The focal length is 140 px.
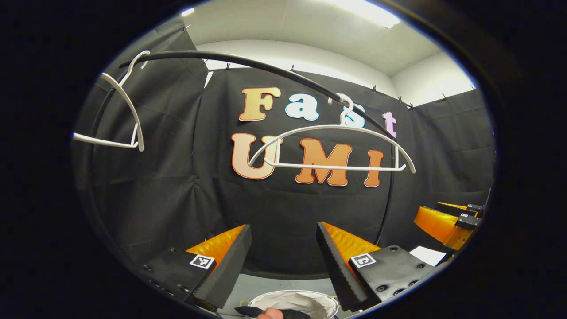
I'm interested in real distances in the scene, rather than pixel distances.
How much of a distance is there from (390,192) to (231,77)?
1.274 meters

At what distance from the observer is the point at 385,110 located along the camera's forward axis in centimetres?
80.8

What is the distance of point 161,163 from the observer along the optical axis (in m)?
0.548

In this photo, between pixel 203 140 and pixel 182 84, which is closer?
pixel 182 84

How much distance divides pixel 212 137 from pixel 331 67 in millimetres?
1315

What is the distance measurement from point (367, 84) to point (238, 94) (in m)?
1.162

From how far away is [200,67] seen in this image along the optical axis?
0.702 metres

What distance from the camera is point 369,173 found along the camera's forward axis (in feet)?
2.680

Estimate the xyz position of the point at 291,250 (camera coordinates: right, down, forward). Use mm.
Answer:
(63, 685, 782)

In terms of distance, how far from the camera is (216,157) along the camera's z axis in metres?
0.864

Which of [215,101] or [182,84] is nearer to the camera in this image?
[182,84]

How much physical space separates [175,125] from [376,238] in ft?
3.865

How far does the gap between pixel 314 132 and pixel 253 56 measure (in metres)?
1.231

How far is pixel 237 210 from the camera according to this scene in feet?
2.726

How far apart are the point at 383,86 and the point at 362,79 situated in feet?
0.877

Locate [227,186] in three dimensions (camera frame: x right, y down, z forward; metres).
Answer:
(-0.348, 0.188, 0.846)

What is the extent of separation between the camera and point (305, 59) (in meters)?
1.098

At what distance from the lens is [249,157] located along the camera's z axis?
33.81 inches

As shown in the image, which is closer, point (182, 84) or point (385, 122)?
point (182, 84)

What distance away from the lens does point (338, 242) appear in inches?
3.70

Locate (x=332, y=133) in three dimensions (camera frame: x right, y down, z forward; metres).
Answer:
(0.321, -0.200, 0.846)
